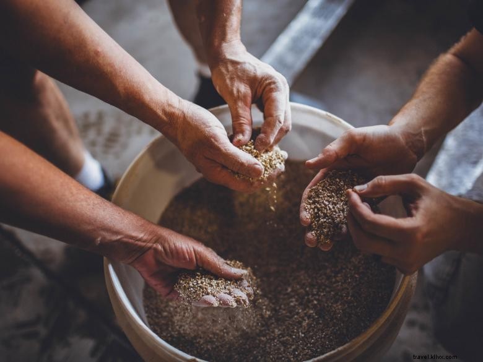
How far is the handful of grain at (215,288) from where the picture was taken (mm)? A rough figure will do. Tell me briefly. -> It's about 660 millimetres away.
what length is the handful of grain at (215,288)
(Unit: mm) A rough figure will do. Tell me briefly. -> Maybe 93 millimetres.
